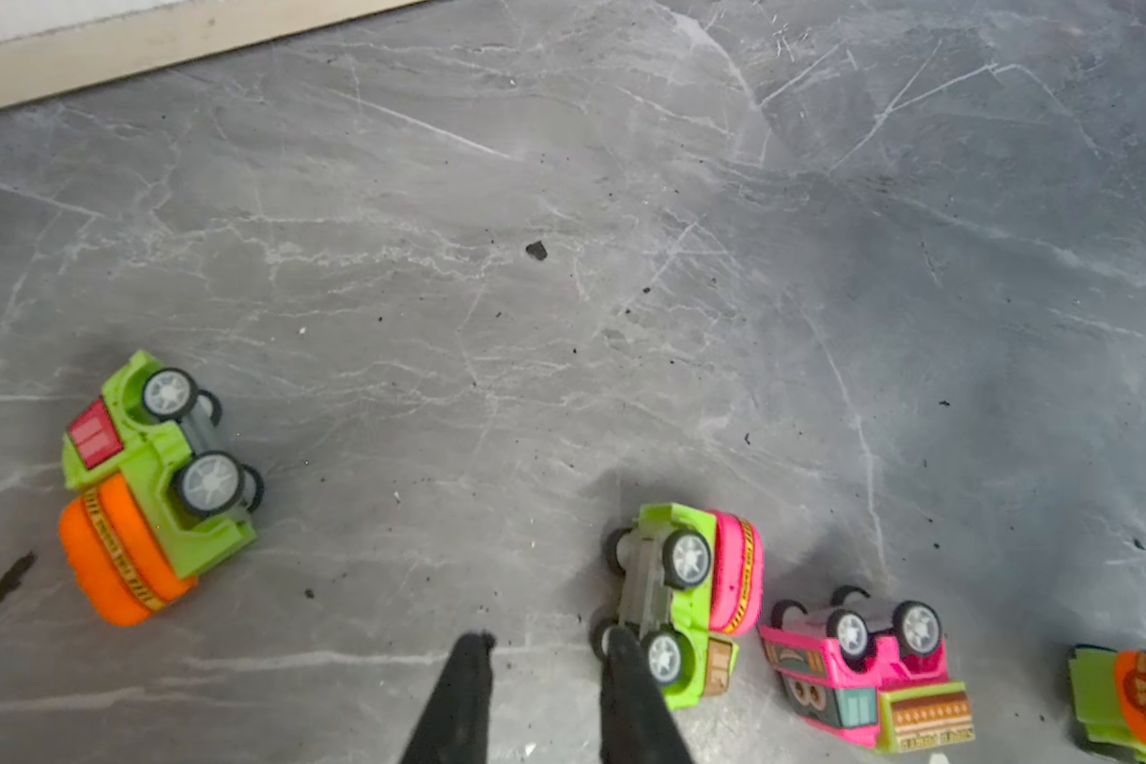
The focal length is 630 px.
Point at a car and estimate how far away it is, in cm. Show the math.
Pixel: (859, 656)
Edges: (784, 691), (947, 653)
Apparent size = √((947 − 784)² + (691 − 653)²) = 167 px
Real size ≈ 4.7 cm
Distance from the camera = focal length × real size / apparent size = 630 × 4.7 / 167 = 17.7 cm
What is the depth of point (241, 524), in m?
0.149
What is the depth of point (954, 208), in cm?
27.9
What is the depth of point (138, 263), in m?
0.179
